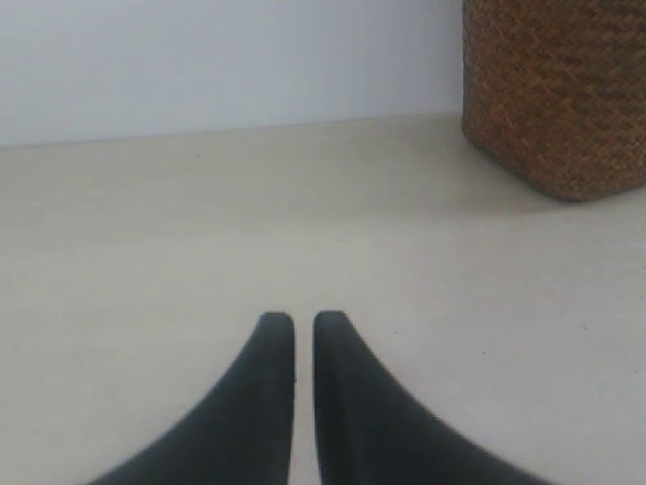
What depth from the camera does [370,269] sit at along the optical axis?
465 mm

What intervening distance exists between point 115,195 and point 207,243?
5.21 inches

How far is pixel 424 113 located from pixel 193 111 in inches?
9.94

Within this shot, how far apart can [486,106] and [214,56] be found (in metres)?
0.283

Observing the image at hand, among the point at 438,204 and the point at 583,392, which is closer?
the point at 583,392

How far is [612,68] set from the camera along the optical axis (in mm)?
442

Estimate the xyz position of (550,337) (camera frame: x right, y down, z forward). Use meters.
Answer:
(0.140, 0.058, 0.399)

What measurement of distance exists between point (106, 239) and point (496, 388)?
32.7cm

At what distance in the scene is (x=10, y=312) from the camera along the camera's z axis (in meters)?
0.446

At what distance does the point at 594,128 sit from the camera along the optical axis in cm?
47.3

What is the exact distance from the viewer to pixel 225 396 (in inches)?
3.54

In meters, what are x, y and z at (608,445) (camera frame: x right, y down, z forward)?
(0.144, 0.103, 0.333)

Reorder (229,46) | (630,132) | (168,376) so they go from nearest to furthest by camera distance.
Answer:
1. (168,376)
2. (630,132)
3. (229,46)

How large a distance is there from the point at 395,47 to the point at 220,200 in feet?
0.820

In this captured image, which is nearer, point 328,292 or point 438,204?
point 328,292

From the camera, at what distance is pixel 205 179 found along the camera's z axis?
596 mm

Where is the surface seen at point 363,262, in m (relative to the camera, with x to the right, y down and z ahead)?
(0.031, 0.015, 0.473)

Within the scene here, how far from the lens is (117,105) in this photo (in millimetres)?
668

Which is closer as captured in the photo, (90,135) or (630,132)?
(630,132)

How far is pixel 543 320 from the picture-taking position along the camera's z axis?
0.411m

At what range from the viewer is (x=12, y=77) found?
25.41 inches

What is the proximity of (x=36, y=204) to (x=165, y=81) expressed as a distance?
18.5cm

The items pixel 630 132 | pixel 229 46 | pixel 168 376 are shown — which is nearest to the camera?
pixel 168 376
